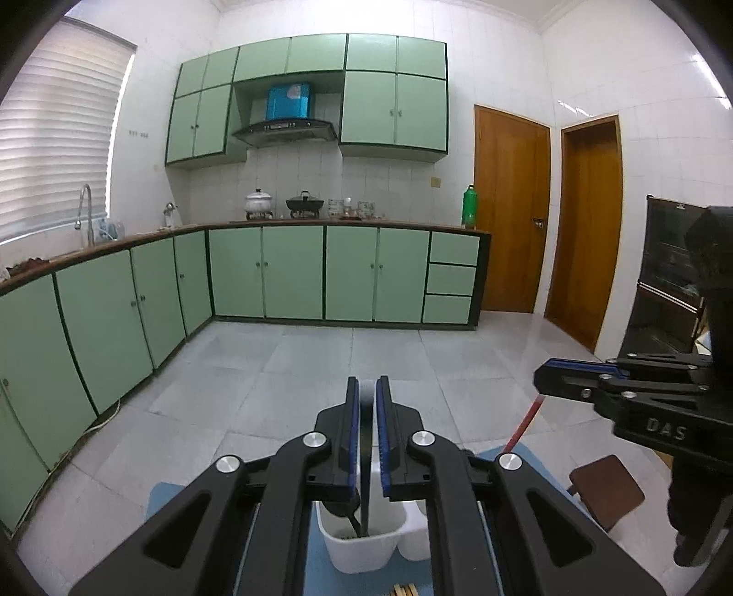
Point <201, 310> from point <574, 175>, distance in feet? Format: JSON
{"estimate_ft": 11.7}
Tell me the distance from the camera to point <537, 289>. In feet, please. Format: JSON
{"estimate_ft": 8.4}
Next, the distance between point <197, 168> and point <537, 289>. In feet, please. Format: JSON
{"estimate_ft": 11.9}
Quick one: how much further out is point <201, 310> than point <575, 405> in feet? Format: JSON
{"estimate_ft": 2.2}
Point <197, 168> — depth in feet? Format: JSON
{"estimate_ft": 6.7}
